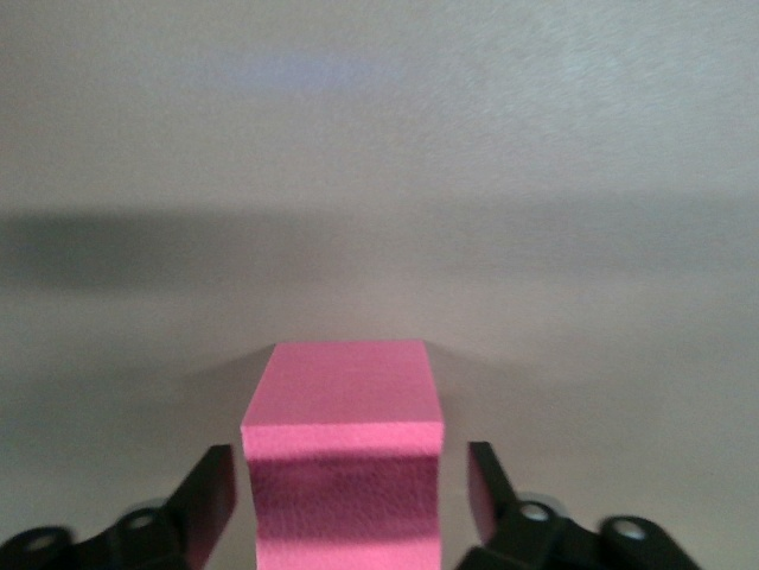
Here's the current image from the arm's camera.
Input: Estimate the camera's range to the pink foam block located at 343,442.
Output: ~12.8 cm
